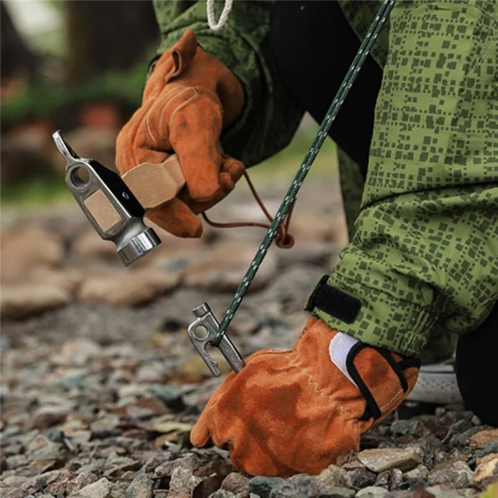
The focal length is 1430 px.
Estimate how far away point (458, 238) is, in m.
1.198
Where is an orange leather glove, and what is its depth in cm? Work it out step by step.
Position in the image: (304, 402)
Opposite edges: (192, 443), (415, 360)
Span in pixels = sqrt((415 - 192)**2 + (443 - 360)**2) = 238 px
True span ~ 20.2 cm
Depth = focal length * true span / span in pixels = 1430 * 20.2 / 238 = 121.4 cm
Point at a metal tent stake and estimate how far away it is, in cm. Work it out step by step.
Position in the image: (209, 337)
Opposite edges: (193, 309), (234, 371)
Span in pixels = sqrt((234 - 193)**2 + (371 - 309)**2) = 74 px
True span ~ 6.5 cm
Depth = focal length * true span / span in pixels = 1430 * 6.5 / 74 = 125.6 cm
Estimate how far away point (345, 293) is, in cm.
120.8
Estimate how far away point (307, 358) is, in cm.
121.6
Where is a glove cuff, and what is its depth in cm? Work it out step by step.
Position in the image: (350, 370)
Opposite edges: (331, 339), (404, 396)
Span in pixels = sqrt((404 - 331)**2 + (396 - 339)**2) = 93 px
True span ~ 7.8 cm
Depth = focal length * true span / span in pixels = 1430 * 7.8 / 93 = 119.9 cm
